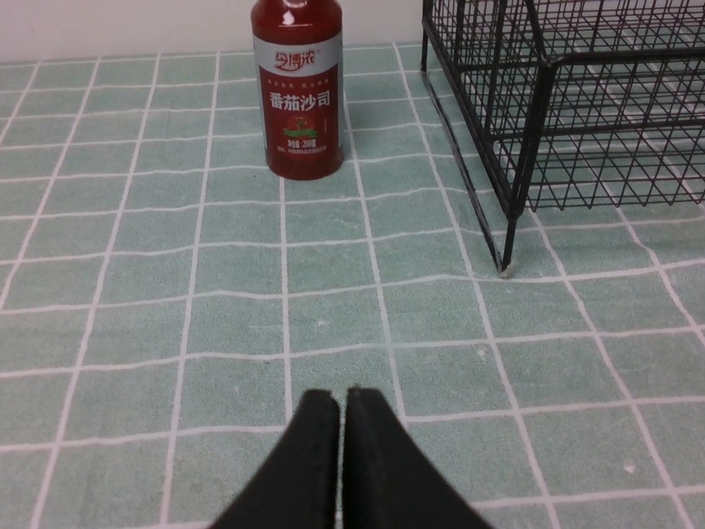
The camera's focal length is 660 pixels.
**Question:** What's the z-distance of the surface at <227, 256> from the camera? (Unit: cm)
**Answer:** The depth is 35.3 centimeters.

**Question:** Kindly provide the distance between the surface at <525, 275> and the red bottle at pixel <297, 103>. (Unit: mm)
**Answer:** Best guess: 157 millimeters.

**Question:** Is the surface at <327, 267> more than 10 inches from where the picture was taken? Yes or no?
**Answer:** Yes

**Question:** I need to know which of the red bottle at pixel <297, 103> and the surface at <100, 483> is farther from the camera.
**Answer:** Probably the red bottle at pixel <297, 103>.

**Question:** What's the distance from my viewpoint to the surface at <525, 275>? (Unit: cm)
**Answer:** Roughly 34.3 centimeters from the viewpoint.

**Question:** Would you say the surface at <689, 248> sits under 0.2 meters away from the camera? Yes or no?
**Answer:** No

